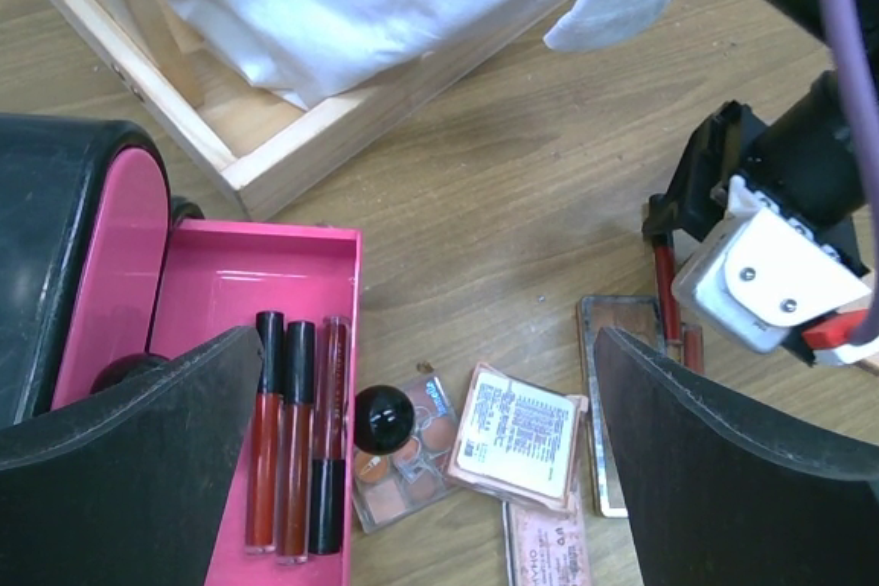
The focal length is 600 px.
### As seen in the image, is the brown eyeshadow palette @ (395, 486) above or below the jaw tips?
In the image, the brown eyeshadow palette @ (395, 486) is below the jaw tips.

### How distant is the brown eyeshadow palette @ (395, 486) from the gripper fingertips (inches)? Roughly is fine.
Around 8 inches, I'd say.

